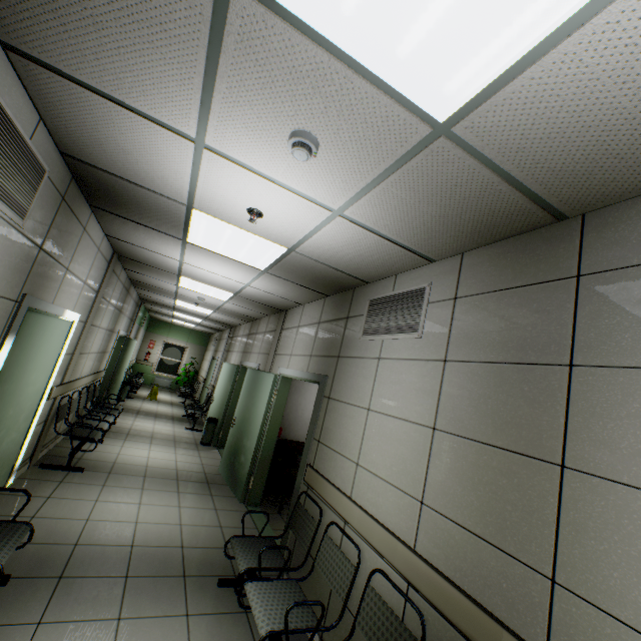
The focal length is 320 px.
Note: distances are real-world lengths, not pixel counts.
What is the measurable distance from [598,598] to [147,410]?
11.4 meters

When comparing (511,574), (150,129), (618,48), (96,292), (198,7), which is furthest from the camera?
(96,292)

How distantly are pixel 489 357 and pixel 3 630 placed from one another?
12.0 ft

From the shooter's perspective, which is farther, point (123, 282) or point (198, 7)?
point (123, 282)

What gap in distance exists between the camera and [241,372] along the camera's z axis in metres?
8.18

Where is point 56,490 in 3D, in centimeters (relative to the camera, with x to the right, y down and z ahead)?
(-333, 214, 404)

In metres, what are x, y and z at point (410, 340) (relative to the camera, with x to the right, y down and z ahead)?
(0.77, 0.17, 2.76)

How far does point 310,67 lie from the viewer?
1.33 m

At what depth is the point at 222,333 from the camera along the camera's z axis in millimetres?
13359

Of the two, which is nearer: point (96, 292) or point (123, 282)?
point (96, 292)

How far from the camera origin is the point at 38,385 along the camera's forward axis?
375cm

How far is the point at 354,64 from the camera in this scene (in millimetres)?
1291

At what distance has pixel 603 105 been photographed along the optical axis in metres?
1.20

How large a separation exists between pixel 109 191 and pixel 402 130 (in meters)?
2.77

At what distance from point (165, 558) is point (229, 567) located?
656 mm

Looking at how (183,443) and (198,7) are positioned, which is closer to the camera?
(198,7)

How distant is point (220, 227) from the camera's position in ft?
10.3

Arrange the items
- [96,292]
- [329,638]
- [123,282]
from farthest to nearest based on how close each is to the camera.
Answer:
[123,282] > [96,292] > [329,638]

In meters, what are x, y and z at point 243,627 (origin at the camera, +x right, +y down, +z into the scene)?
(-0.63, 2.53, 2.64)

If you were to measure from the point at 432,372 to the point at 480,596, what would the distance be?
1.29 metres

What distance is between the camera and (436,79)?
1256 mm

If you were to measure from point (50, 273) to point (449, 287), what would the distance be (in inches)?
145

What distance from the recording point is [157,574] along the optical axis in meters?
3.01
